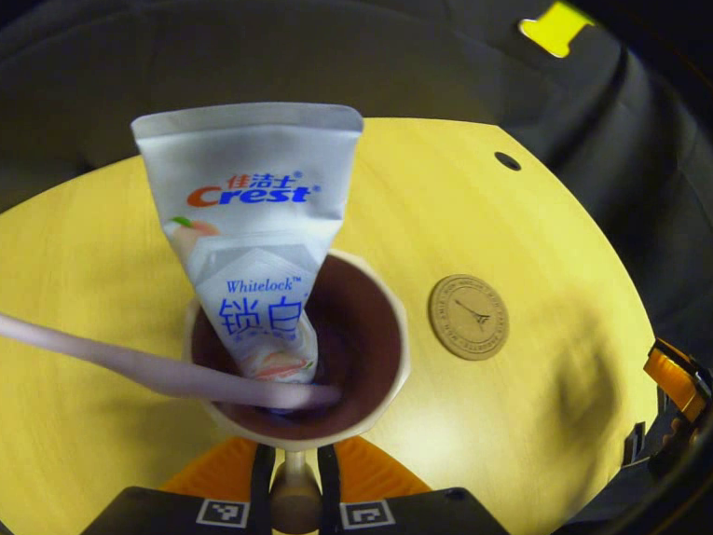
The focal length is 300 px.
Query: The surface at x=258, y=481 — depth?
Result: Roughly 0.072 m
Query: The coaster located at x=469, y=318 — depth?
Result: Roughly 0.266 m
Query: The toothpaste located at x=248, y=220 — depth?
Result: Roughly 0.065 m
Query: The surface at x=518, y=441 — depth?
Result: Roughly 0.211 m
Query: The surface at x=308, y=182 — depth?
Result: Roughly 0.065 m
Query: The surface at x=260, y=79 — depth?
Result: Roughly 0.259 m
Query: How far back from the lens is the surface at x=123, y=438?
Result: Roughly 0.137 m
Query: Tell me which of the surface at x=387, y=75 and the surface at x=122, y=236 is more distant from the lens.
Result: The surface at x=387, y=75
